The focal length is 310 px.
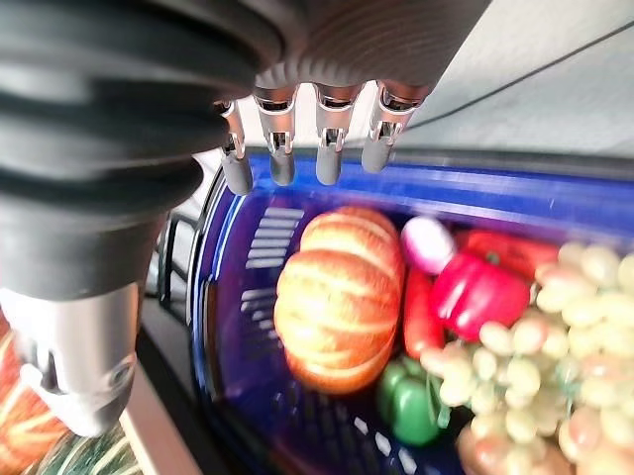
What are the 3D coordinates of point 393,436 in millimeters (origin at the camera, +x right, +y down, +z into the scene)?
(94, 189, 317)

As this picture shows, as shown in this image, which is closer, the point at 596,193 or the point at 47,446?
the point at 596,193

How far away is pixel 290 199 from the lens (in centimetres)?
35.1

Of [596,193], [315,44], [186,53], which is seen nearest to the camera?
[186,53]

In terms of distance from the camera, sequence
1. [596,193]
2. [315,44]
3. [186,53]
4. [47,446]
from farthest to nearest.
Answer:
1. [47,446]
2. [596,193]
3. [315,44]
4. [186,53]

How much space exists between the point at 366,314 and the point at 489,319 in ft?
0.35

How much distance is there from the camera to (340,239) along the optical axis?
320mm

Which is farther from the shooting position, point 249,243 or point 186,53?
point 249,243

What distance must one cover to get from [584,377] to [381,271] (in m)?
0.17

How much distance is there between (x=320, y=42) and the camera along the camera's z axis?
68mm

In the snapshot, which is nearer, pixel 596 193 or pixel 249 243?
pixel 596 193

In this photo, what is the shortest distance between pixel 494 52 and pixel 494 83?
4.2 centimetres

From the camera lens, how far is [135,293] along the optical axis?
6.1 centimetres

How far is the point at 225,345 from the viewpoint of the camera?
0.37 m

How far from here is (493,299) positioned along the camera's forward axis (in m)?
0.27

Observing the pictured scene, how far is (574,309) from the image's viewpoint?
232 mm

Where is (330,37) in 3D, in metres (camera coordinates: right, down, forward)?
(0.006, -0.046, 0.068)

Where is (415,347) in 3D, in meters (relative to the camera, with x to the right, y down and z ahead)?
(0.113, 0.095, 0.308)

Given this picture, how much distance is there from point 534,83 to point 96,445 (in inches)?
26.29

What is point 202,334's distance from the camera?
0.36 m

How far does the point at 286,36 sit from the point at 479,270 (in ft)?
0.93

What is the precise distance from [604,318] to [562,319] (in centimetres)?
3.2

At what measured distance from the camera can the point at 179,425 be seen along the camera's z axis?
29.9 centimetres
